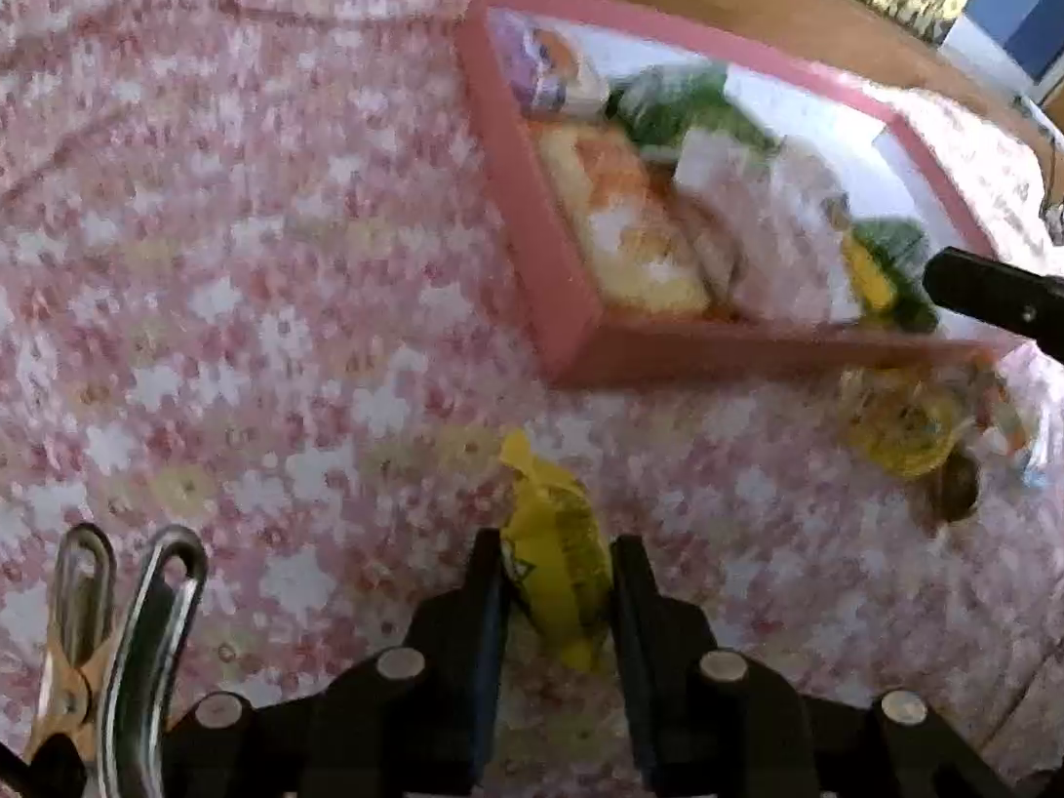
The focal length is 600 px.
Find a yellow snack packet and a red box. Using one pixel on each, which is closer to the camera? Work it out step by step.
Yellow snack packet: pixel (558, 556), depth ≈ 10.4 cm
Red box: pixel (590, 344), depth ≈ 13.5 cm
Compare the depths: 10.4 < 13.5
Closer: yellow snack packet
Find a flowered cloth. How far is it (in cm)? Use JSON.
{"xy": [222, 292], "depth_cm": 12.4}
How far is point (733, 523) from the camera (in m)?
0.150
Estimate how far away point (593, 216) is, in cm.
15.7
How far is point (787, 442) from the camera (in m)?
0.173
